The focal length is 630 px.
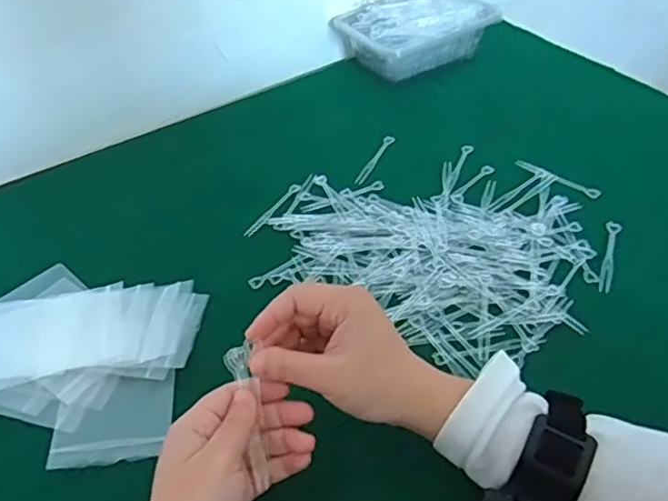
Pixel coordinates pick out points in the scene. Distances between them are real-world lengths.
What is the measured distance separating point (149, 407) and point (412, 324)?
0.681 feet

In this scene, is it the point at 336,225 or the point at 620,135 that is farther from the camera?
the point at 620,135

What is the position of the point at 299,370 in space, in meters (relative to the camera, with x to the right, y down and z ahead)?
(-0.021, 0.073, 0.381)

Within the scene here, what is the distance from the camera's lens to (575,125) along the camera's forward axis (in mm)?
709

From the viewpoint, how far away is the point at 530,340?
1.559 ft

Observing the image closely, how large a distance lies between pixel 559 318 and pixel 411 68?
37.1 centimetres

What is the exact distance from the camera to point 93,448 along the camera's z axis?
0.434 meters

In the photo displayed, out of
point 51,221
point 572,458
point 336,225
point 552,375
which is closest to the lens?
point 572,458

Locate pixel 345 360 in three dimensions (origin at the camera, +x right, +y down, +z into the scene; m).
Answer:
(0.007, 0.066, 0.380)

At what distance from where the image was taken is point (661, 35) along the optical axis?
120.9cm

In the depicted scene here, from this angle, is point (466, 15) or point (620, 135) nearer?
point (620, 135)

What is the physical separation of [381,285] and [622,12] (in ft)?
2.935

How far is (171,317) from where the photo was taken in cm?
49.4

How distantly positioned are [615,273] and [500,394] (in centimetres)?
20.8

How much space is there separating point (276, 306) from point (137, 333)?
152 millimetres

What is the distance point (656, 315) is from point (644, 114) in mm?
281

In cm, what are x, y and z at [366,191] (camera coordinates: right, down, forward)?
(3.2, -5.8, 61.6)

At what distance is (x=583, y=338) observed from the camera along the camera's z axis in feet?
1.543

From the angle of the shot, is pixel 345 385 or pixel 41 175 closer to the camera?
pixel 345 385

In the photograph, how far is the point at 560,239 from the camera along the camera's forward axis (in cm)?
54.7

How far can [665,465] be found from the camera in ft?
1.153

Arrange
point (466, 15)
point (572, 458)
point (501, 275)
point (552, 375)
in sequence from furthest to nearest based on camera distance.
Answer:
point (466, 15)
point (501, 275)
point (552, 375)
point (572, 458)

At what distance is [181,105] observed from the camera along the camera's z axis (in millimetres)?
741
